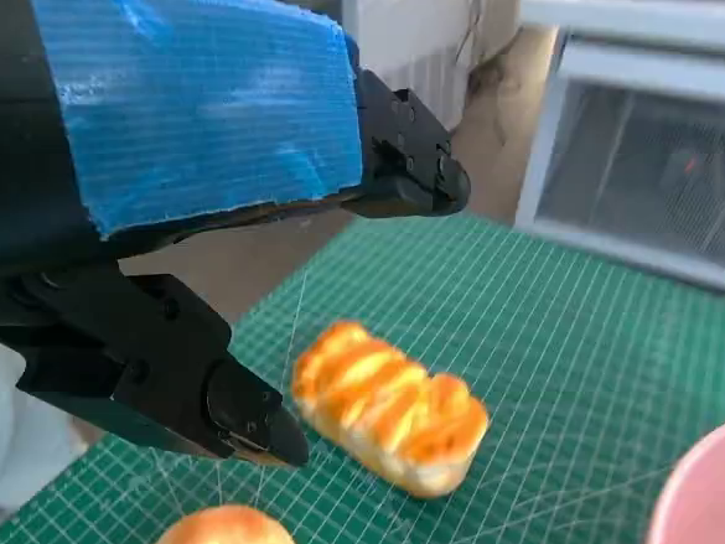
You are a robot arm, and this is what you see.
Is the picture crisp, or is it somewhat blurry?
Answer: Somewhat blurry
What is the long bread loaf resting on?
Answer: The long loaf is resting on a green mat marked with grid lines.
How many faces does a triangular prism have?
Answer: Five faces
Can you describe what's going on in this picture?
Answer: A black gripper with blue tape on it reaches over a green gridded mat. A long bread loaf and part of a rounder golden piece are on the mat, and the edge of something pink shows at the right. Pale furniture or equipment stands in the background.
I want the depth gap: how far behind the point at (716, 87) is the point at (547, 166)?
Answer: 470 mm.
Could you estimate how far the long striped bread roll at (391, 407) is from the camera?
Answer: 243 mm.
